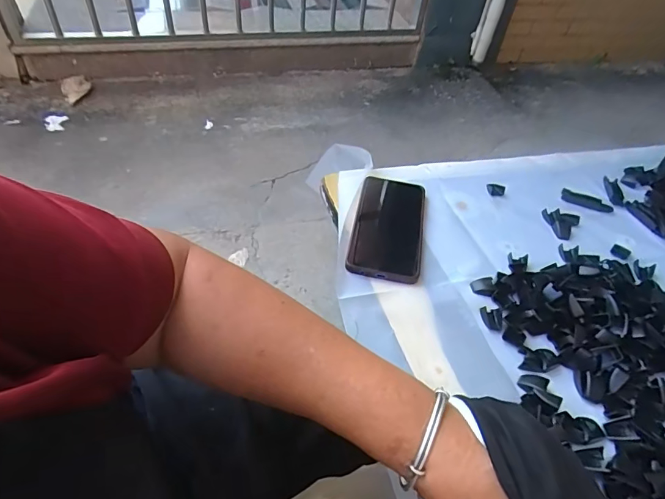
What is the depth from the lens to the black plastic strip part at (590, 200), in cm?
57.8
